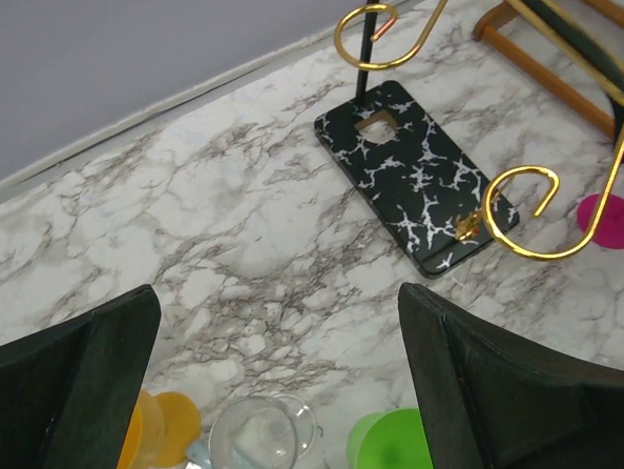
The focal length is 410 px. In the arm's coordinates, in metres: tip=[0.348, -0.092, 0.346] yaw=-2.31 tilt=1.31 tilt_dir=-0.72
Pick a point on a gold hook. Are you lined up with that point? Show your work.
Gold hook: at (374, 7)
Spot straight below the gripper: (308, 386)
Offset right in the image ~ 0.056 m
Offset up in the image ~ 0.208 m
Image right, in the arm's axes = (cos(yaw), sin(yaw)) = (cos(-2.31), sin(-2.31)) = (-0.674, -0.739)
Image up, in the arm's axes = (-sin(yaw), cos(yaw)) = (0.739, -0.674)
Move = offset right * image right + offset up * image up = 0.056 * (-0.674, -0.739) + 0.208 * (0.739, -0.674) = (0.116, -0.182) m
New position = tip + move = (0.348, -0.092) + (0.116, -0.182) = (0.464, -0.274) m
Length of the move = sqrt(0.116**2 + (-0.182)**2) = 0.216 m
Lined up (within 0.02 m)? 0.216 >= 0.02, so no
